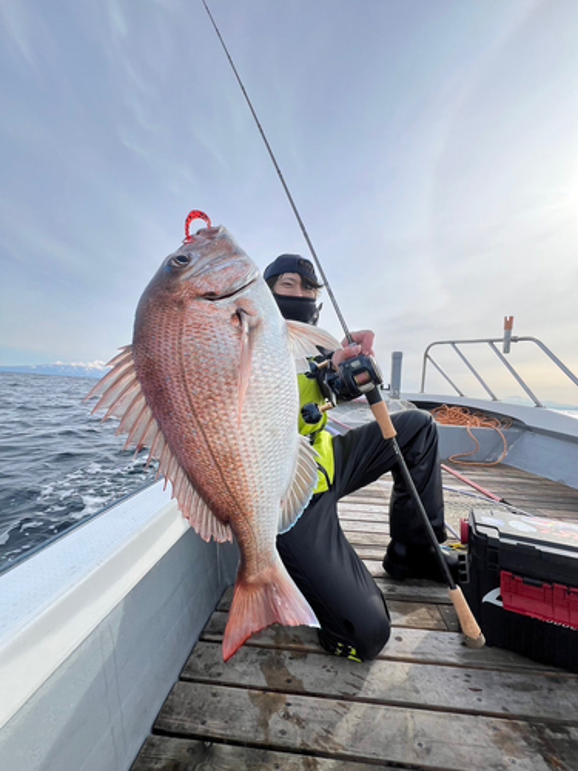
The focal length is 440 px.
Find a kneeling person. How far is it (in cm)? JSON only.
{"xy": [344, 477], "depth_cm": 125.2}
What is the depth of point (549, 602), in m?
0.90
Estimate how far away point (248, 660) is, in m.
0.98
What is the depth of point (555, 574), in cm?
89.8
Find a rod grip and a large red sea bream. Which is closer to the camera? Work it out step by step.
Rod grip: pixel (466, 619), depth ≈ 99.1 cm
Large red sea bream: pixel (221, 415), depth ≈ 71.2 cm
Compare the depths: 71.2 < 99.1
Closer to the camera: large red sea bream
